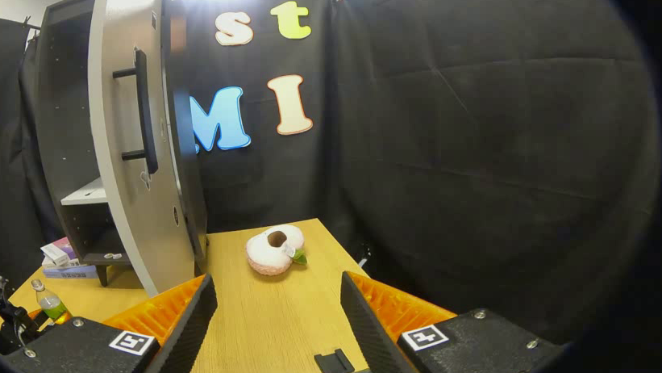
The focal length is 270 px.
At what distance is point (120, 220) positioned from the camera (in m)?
0.174

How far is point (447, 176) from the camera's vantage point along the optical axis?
2.349 feet

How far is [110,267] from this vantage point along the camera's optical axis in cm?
57.7

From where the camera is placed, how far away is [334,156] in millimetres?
1085

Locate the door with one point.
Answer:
[132, 106]

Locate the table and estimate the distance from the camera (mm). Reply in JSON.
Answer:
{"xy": [264, 333], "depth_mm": 478}

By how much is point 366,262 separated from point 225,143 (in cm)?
89.3

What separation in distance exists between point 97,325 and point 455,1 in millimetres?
940

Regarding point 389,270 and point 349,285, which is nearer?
point 349,285

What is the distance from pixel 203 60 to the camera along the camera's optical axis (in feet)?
2.794

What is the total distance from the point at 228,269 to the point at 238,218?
14.06 inches

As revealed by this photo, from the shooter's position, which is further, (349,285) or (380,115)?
(380,115)

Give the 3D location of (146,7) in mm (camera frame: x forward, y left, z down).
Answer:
(219, 260, -304)

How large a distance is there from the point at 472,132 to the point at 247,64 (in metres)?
0.892

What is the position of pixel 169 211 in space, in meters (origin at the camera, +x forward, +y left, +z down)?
(0.372, 0.267, 0.054)

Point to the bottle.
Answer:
(49,304)

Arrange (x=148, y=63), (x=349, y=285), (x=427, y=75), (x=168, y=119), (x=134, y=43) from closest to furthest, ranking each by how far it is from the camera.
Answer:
(x=349, y=285) < (x=134, y=43) < (x=148, y=63) < (x=168, y=119) < (x=427, y=75)

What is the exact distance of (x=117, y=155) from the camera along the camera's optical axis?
0.169m

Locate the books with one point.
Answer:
(64, 257)

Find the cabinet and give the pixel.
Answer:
(68,106)

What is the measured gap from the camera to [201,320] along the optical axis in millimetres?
108

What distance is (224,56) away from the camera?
880mm
